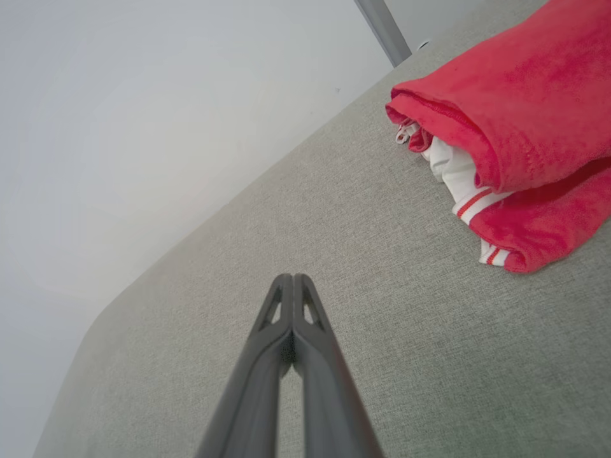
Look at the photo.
(1) Does the surface at (21, 46) appear closer to the camera than the surface at (512, 207) in this picture? Write 1 for yes and 0 for no.
Solution: 0
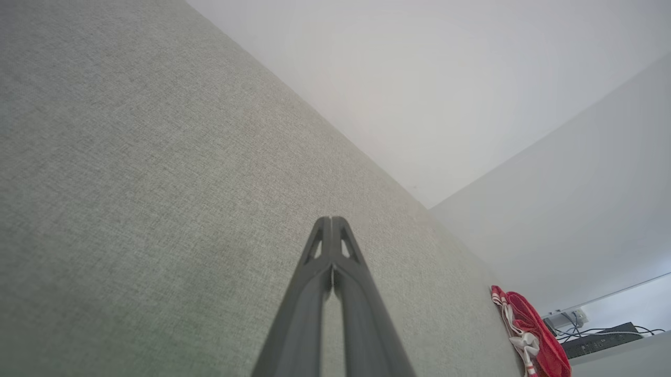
(2) Does the surface at (531, 175) appear closer to the camera than the surface at (106, 26) in this picture? Write 1 for yes and 0 for no.
Solution: 0
